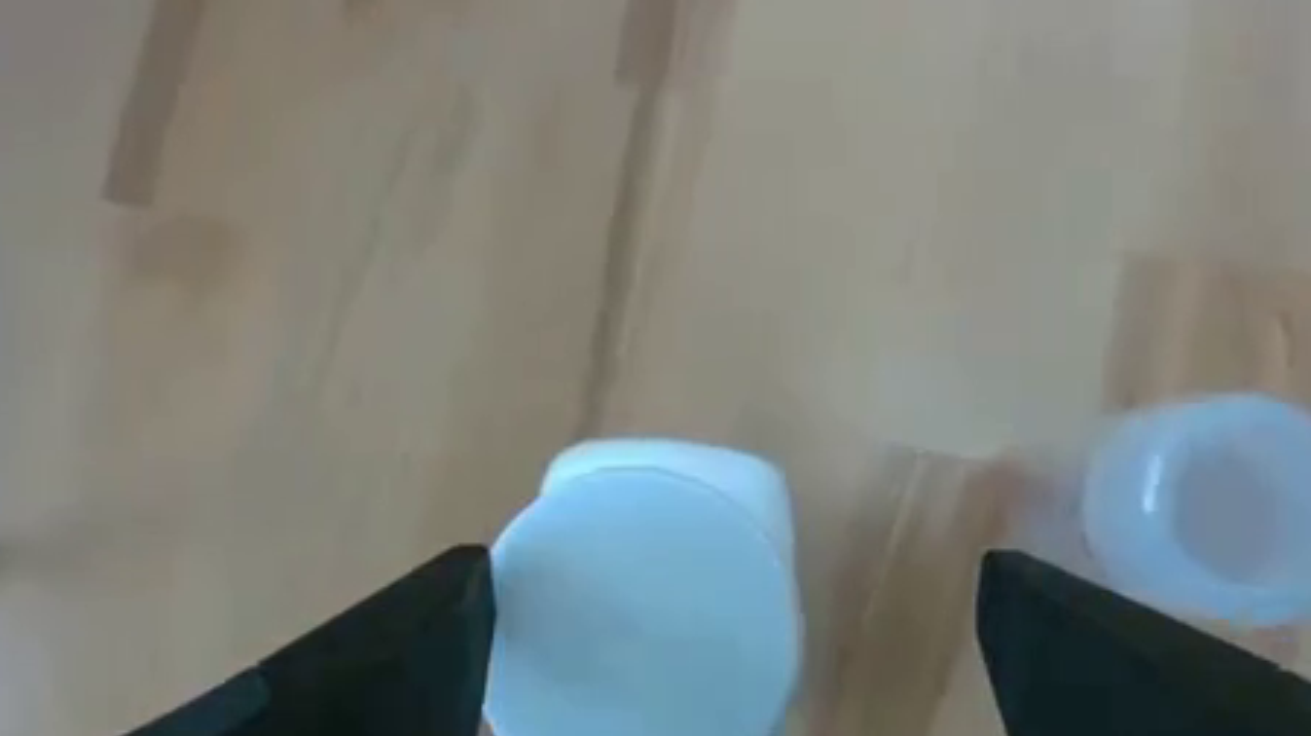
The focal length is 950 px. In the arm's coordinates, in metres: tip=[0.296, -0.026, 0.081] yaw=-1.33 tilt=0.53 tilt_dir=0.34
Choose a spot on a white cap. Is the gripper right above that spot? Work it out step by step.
White cap: at (646, 629)
Going straight down, the gripper lands at: (740, 588)
Gap right in the image ≈ -0.011 m
Gap up in the image ≈ -0.004 m
Image right, in the arm's axes = (cos(yaw), sin(yaw)) = (cos(-1.33), sin(-1.33)) = (0.238, -0.971)
Image up, in the arm's axes = (-sin(yaw), cos(yaw)) = (0.971, 0.238)
Move = gap right · image right + gap up · image up = -0.011 · (0.238, -0.971) + (-0.004) · (0.971, 0.238) = (-0.007, 0.010) m
Goal = tip + move = (0.296, -0.026) + (-0.007, 0.010) = (0.289, -0.016) m
Length of the move = √((-0.007)² + 0.010²) = 0.012 m
Lined up (within 0.02 m)? 0.012 < 0.02, so yes
